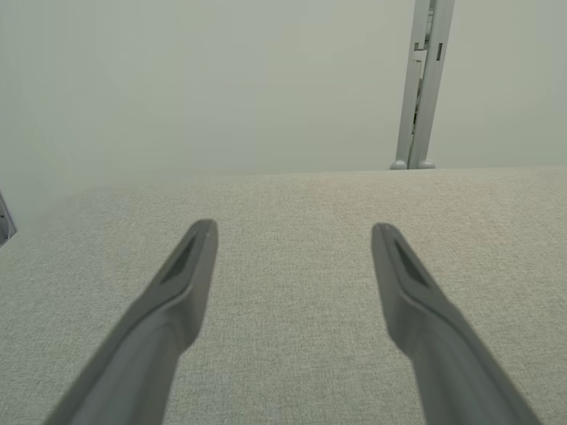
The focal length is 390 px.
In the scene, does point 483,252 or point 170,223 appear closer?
point 483,252

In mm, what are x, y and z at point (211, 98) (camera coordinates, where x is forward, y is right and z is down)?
(849, -157, -251)

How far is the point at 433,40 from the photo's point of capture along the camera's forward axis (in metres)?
0.804

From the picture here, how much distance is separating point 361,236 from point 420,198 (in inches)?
4.66

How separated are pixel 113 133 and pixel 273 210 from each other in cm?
59.5

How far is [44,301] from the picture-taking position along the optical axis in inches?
13.35

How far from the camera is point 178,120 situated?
0.869 m

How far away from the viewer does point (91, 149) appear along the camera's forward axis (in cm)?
89.5

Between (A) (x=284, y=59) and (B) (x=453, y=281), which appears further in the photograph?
(A) (x=284, y=59)

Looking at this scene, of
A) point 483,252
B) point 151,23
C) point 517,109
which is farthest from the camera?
point 517,109

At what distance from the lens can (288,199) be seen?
1.569 ft

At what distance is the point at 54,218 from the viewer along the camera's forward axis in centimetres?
48.6

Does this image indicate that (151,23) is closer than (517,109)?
Yes

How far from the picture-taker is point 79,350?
11.46 inches

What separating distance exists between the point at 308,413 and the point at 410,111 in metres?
0.779

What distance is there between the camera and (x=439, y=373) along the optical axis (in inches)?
2.73

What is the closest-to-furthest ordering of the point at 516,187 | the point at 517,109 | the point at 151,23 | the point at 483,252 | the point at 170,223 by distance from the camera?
the point at 483,252
the point at 170,223
the point at 516,187
the point at 151,23
the point at 517,109

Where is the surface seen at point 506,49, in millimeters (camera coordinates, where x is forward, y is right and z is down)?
(812, 475, -348)

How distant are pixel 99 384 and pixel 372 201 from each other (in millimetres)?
428

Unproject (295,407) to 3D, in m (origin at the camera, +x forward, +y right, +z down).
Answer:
(0.250, 0.008, 0.127)

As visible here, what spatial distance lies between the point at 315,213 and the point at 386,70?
52.9 centimetres

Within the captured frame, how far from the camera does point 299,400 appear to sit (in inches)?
9.97

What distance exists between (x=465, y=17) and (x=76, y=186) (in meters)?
0.950
